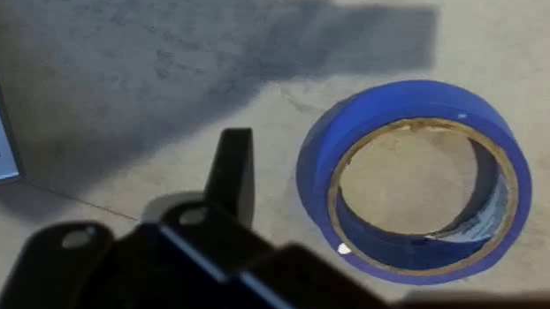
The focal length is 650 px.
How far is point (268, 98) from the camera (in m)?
0.286
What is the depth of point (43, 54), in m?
0.284
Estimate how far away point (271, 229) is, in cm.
31.4
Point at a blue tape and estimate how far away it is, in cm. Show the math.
Pixel: (418, 260)
Edges: (318, 225), (515, 141)
Span in the image = sqrt((515 - 318)^2 + (225 - 141)^2) = 214 px
Actual span ≈ 9.0 cm
Depth = focal length * actual span / span in the image = 650 * 9.0 / 214 = 27.3 cm
